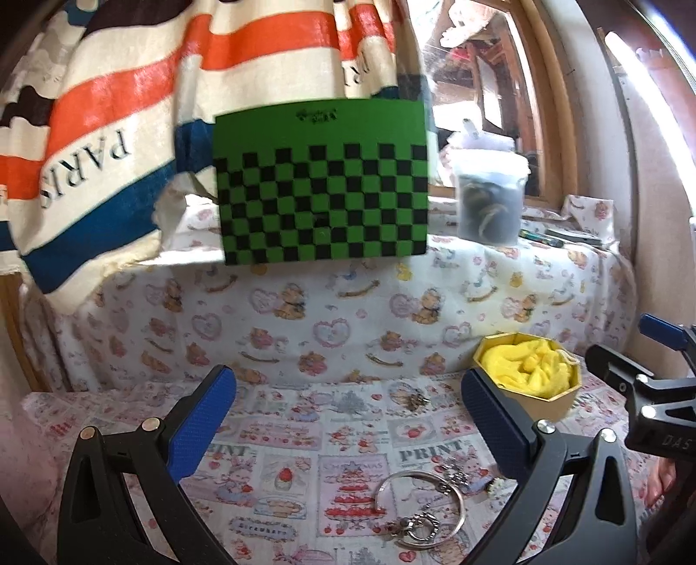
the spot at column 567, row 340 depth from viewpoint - 279 mm
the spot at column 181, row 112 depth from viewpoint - 167 mm
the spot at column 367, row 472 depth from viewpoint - 164 mm
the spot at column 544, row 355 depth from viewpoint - 231 mm
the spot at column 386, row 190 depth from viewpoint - 193 mm
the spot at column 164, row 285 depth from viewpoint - 232 mm
